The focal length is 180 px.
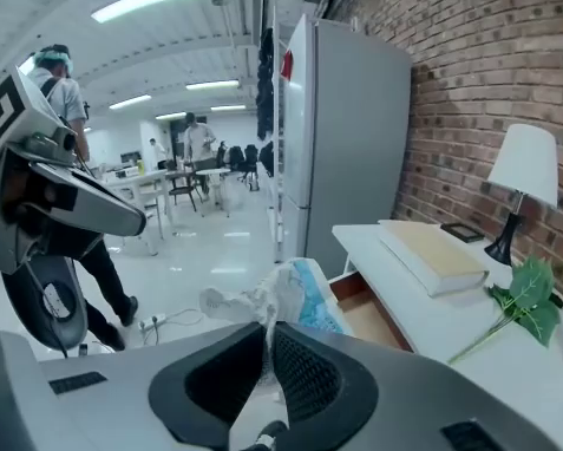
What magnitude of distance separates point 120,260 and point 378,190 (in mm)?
2254

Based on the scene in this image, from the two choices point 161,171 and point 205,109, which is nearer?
point 161,171

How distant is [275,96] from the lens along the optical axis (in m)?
1.05

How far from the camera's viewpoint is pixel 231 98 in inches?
145.04

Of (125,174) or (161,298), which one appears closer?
(161,298)

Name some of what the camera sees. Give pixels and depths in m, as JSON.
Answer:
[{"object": "wad", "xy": [279, 295], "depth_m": 0.122}, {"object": "drawer", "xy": [373, 319], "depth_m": 0.448}]

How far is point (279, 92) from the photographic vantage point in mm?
1044

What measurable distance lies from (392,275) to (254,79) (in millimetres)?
4892

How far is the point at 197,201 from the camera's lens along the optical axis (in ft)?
10.47

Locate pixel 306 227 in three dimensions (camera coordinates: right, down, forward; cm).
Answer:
(12.2, 0.8, 87.6)

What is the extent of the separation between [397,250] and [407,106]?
82.5 centimetres

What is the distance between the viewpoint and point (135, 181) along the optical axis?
4.132 ft

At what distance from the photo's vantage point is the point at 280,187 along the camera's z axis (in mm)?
1292

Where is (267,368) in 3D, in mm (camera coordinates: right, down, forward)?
(-9, 95, 98)

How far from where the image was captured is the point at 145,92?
10.189 ft

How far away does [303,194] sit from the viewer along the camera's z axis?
0.80 m

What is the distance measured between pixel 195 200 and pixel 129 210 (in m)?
3.51

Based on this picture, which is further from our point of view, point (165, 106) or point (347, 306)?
point (165, 106)
